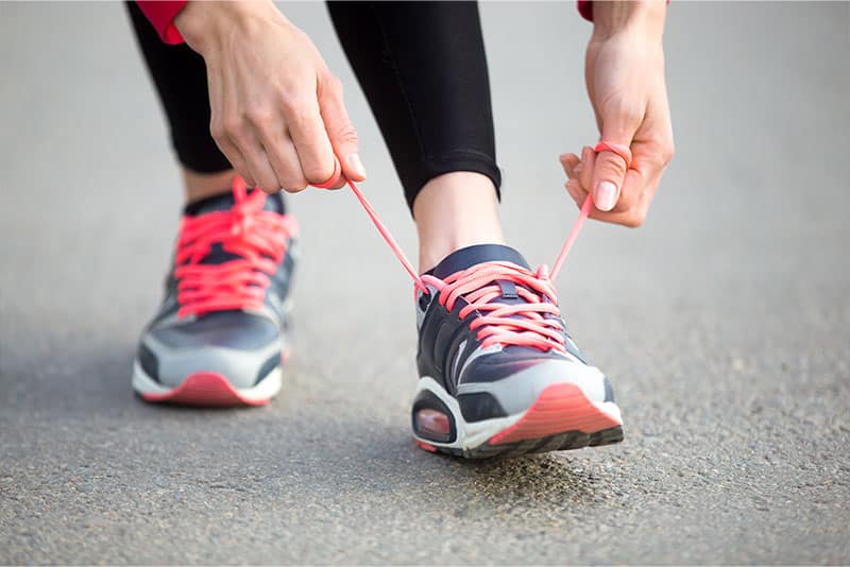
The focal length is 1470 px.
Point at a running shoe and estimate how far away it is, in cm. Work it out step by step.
Position in the image: (222, 305)
Endpoints: (192, 402), (258, 190)
Apparent span = sqrt((258 - 192)^2 + (402 - 190)^2) = 222 px
Actual span: about 19.3 cm
Depth = focal length * actual span / apparent span = 1470 * 19.3 / 222 = 127.8 cm
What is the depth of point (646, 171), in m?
1.105
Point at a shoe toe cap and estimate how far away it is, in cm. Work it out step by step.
Position in the image: (538, 381)
Endpoints: (458, 389), (607, 378)
Apparent span = sqrt((607 - 458)^2 + (389 - 378)^2) = 149 px
Actual span: about 9.8 cm
Depth = focal length * actual span / apparent span = 1470 * 9.8 / 149 = 96.7 cm
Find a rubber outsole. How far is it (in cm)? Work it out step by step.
Position in the image: (545, 428)
Endpoints: (420, 447), (611, 415)
Apparent span = sqrt((611 - 420)^2 + (447 - 415)^2) = 194 px
Actual span: about 12.6 cm
Depth = focal length * actual span / apparent span = 1470 * 12.6 / 194 = 95.5 cm
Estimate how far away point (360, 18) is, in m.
1.161
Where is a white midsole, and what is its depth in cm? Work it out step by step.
Position in the image: (482, 427)
Endpoints: (414, 433), (621, 418)
Apparent span = sqrt((621 - 414)^2 + (433 - 418)^2) = 208 px
Actual span: about 13.9 cm
Depth = focal length * actual span / apparent span = 1470 * 13.9 / 208 = 98.2 cm
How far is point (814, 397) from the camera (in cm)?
123.9
